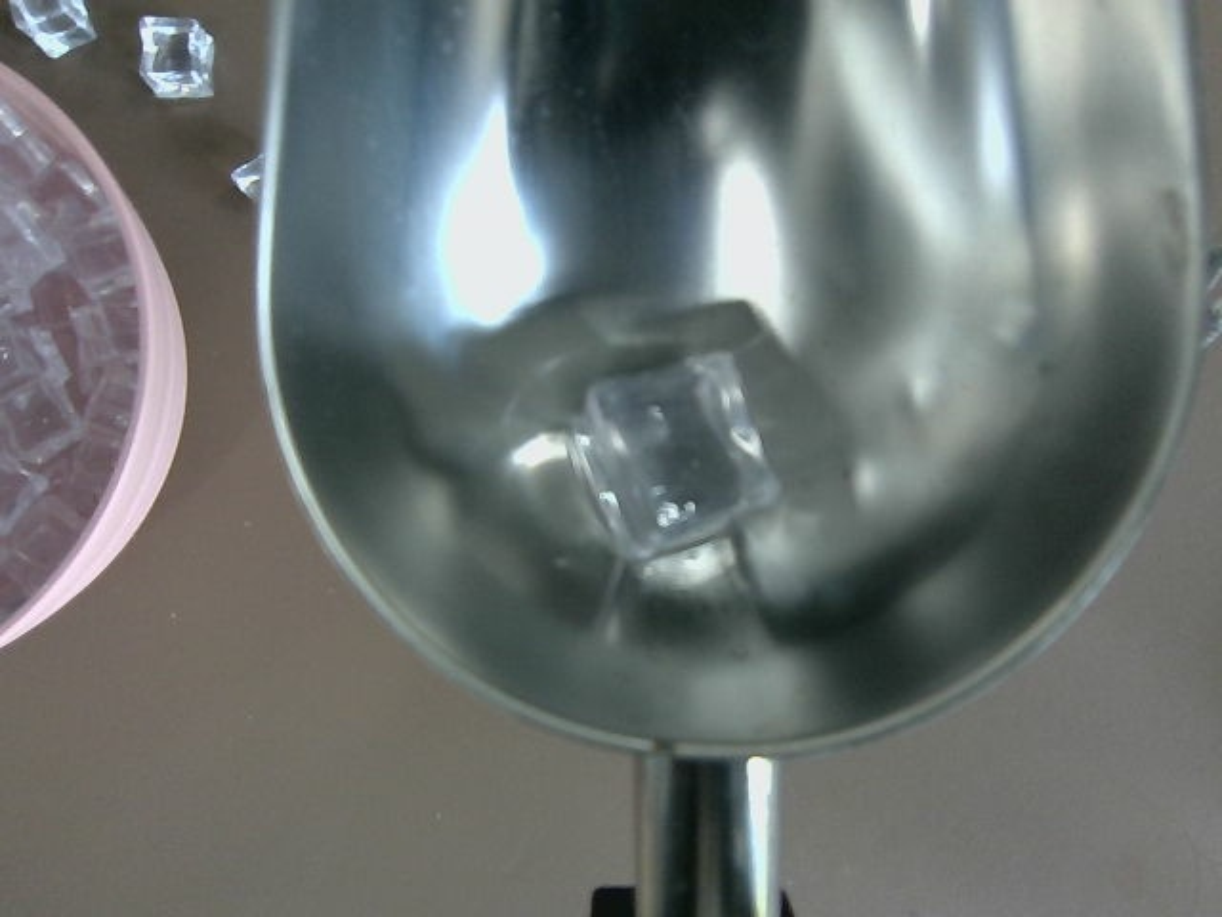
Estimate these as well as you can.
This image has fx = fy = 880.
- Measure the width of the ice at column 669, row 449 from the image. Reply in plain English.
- Edge to edge, the ice at column 669, row 449 spans 1.1 inches.
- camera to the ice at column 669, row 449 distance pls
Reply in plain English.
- In this image, the depth of the ice at column 669, row 449 is roughly 5.2 inches.
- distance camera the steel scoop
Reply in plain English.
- Measured from the camera, the steel scoop is 5.4 inches away.
